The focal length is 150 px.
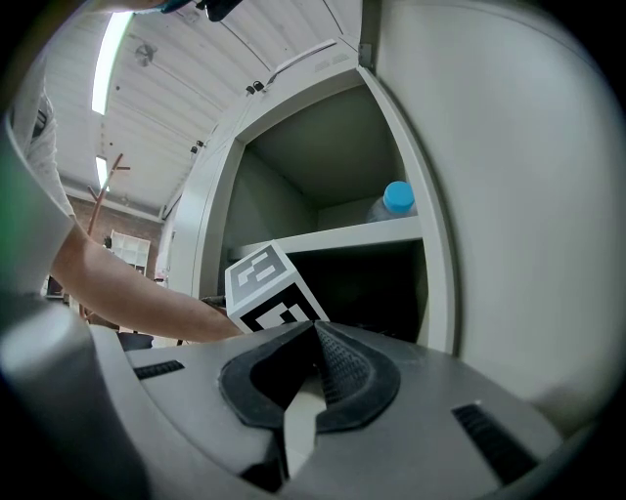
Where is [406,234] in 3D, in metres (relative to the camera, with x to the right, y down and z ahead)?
(0.080, -0.012, 0.116)

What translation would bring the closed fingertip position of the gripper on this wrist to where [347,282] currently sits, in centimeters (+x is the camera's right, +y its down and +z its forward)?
(11.9, 6.3, 37.5)

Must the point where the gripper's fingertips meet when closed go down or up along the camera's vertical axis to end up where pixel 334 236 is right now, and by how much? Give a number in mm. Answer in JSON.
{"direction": "up", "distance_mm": 65}

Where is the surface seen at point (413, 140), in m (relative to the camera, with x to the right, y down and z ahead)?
(0.062, -0.069, 0.070)

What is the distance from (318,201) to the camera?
53.0 centimetres

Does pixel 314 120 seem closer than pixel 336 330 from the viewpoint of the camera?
No

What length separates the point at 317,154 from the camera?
0.310 metres

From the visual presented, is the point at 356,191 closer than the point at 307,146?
No

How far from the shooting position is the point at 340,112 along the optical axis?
20.3cm

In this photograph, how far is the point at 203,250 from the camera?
180mm

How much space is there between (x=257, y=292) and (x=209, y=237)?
14.8cm

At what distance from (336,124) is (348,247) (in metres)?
0.250

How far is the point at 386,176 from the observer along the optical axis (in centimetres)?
37.0

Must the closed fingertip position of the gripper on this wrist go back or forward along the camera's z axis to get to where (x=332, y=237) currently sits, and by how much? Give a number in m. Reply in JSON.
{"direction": "forward", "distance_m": 0.042}

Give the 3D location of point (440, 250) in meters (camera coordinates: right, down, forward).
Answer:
(0.058, 0.001, 0.056)

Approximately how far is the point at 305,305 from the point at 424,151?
139 mm

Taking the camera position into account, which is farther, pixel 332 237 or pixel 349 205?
pixel 349 205

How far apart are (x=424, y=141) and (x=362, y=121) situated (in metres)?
0.227

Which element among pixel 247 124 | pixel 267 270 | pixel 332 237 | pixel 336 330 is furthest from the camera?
pixel 247 124

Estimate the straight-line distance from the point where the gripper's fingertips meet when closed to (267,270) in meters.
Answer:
0.049

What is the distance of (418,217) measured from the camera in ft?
0.365

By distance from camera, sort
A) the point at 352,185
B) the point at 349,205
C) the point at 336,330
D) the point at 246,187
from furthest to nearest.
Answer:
the point at 349,205
the point at 352,185
the point at 246,187
the point at 336,330

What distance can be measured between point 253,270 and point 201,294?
0.117m

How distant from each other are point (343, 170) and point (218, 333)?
1.390ft

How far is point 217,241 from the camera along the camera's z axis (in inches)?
7.78

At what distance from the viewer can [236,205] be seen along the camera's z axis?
0.259m

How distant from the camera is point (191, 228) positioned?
0.229 meters
